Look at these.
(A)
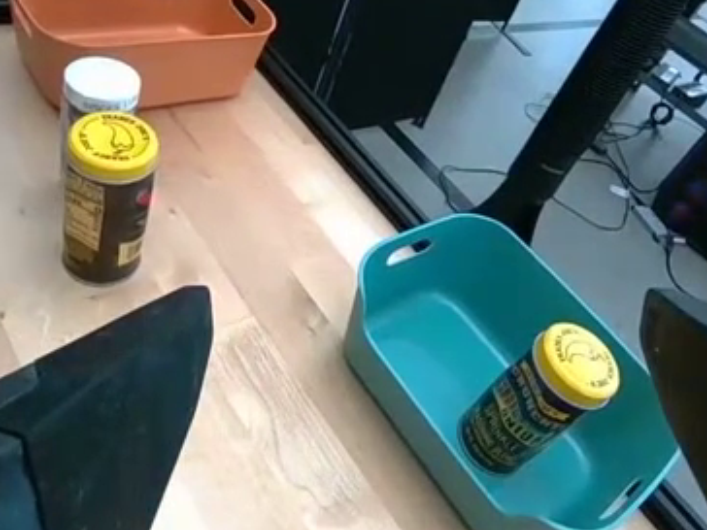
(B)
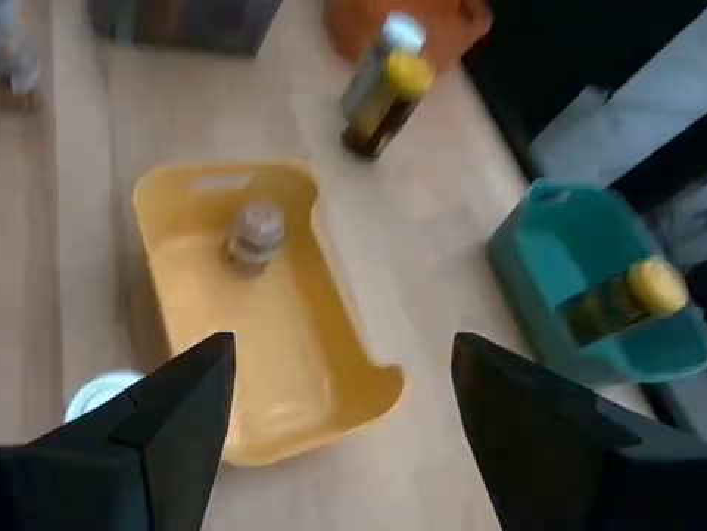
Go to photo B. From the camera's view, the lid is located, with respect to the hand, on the right.
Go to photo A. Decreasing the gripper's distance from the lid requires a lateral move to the left.
